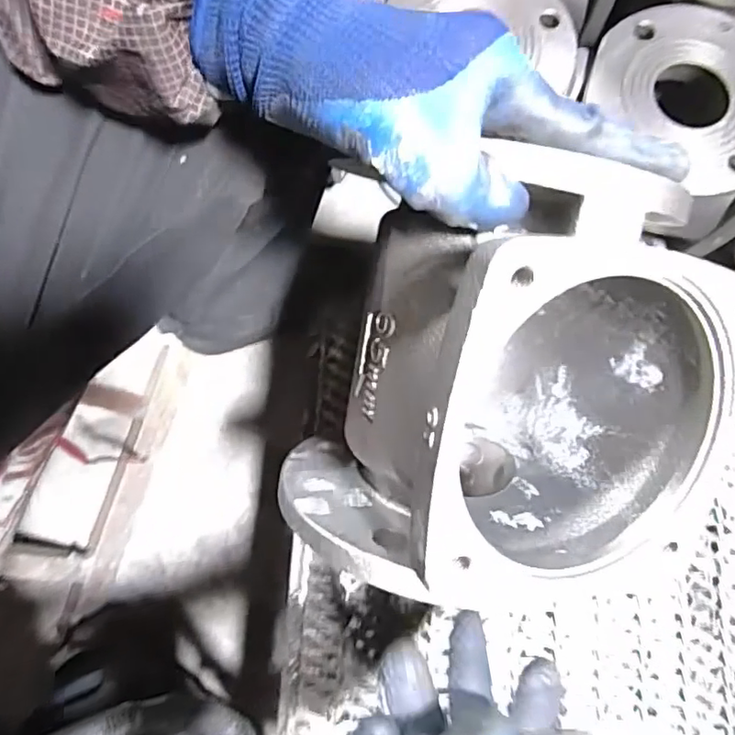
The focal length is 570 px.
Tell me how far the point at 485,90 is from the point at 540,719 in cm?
27.1

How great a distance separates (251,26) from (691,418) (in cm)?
25.1

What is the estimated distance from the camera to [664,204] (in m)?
0.224

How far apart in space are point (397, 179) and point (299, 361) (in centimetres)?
44.9

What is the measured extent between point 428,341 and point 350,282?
0.404 meters

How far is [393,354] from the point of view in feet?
0.875

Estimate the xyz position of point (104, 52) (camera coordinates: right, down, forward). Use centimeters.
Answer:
(-9.1, -11.0, 19.5)

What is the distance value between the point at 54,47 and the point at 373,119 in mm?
122

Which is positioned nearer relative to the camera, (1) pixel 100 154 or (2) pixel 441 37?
(2) pixel 441 37

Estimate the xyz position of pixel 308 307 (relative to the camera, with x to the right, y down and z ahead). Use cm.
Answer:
(-6.5, -6.7, 63.5)

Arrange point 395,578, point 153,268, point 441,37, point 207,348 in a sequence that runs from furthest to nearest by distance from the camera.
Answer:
point 207,348 → point 153,268 → point 395,578 → point 441,37

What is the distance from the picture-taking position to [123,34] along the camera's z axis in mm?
189

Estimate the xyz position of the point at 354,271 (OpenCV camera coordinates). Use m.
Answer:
(-0.014, -0.108, 0.629)

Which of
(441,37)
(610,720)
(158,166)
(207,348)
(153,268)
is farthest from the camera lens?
(207,348)

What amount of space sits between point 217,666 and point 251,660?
0.113 ft

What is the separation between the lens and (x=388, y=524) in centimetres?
28.8

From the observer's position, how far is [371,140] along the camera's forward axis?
0.629 ft

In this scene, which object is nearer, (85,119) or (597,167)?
(597,167)

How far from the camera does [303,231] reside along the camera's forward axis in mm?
461

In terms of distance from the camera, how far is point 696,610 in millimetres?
410

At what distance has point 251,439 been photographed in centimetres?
63.8

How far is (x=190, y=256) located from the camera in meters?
0.343

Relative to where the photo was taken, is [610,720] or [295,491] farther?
[610,720]
